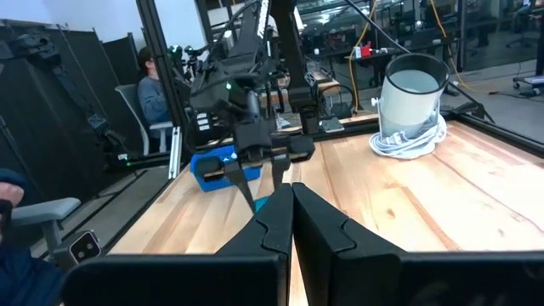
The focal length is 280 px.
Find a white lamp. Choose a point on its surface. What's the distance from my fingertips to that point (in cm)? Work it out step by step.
Where the fingertips would meet: pixel (298, 198), depth ≈ 10.9 cm
White lamp: pixel (412, 123), depth ≈ 55.0 cm
Forward = object depth − fingertip depth = 55.0 − 10.9 = 44.1 cm
Right of the fingertips ≈ 27.2 cm
Down from the fingertips ≈ -7.3 cm
Straight-line distance = √(forward² + right² + down²) = √(44.1² + 27.2² + (-7.3)²) = 52.3 cm
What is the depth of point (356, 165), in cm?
57.5
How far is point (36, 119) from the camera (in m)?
2.312
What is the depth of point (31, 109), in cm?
229.6
